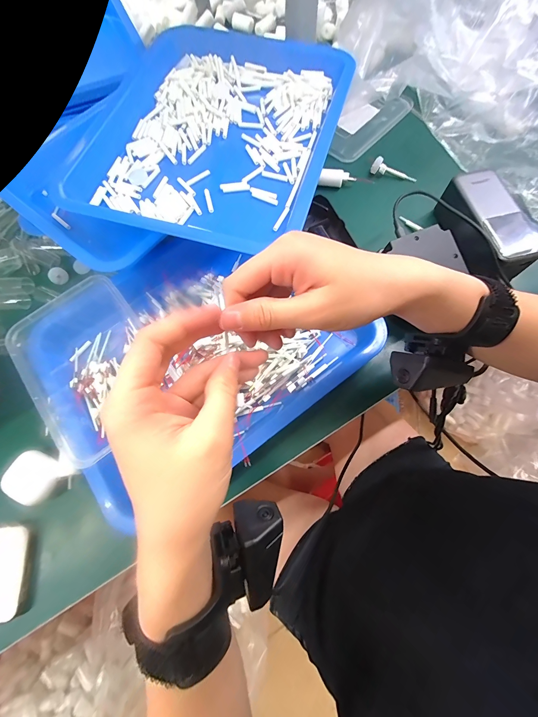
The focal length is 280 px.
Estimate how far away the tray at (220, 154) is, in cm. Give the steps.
Opposite edges: (87, 144), (313, 195)
Actual size ≈ 27.4 cm
Size in the image = √((313 - 87)² + (195 - 144)²) = 232 px
Distance = focal length × actual size / size in the image = 280 × 27.4 / 232 = 33.1 cm
